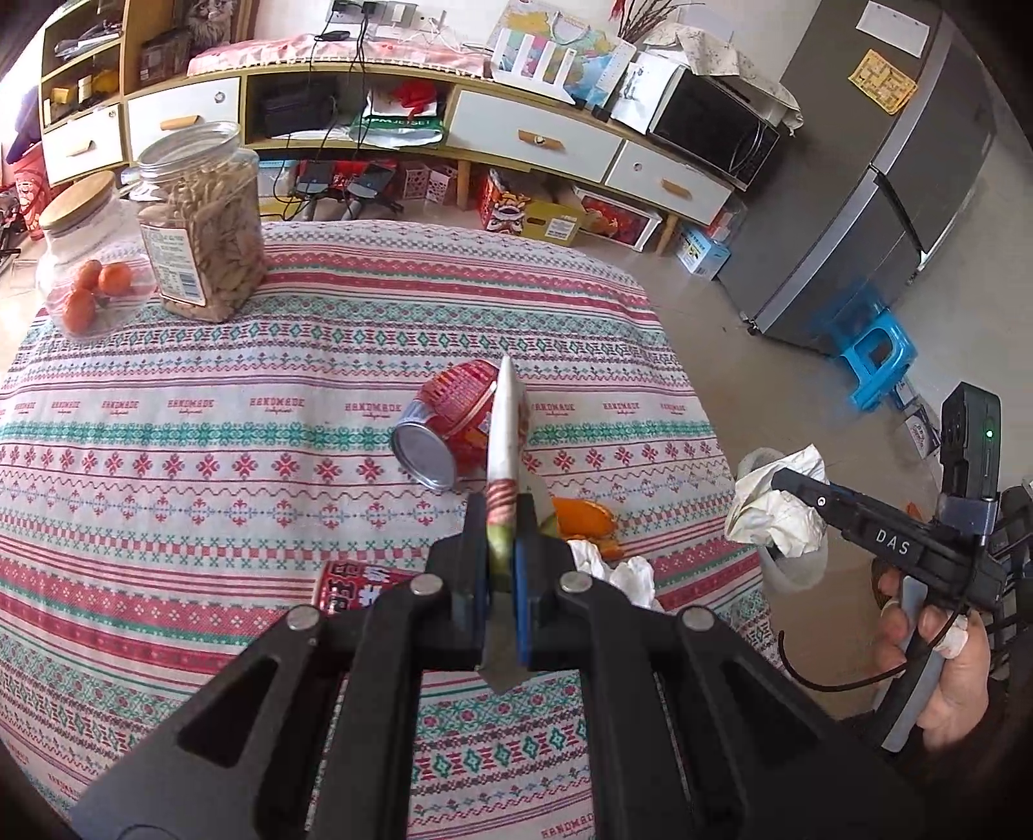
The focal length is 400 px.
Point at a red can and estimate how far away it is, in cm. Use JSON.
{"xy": [439, 439], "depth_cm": 21.9}
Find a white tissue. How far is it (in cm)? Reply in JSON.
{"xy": [633, 576], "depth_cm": 21.4}
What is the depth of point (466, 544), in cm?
9.1
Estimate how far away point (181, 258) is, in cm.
20.5
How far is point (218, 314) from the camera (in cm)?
25.5
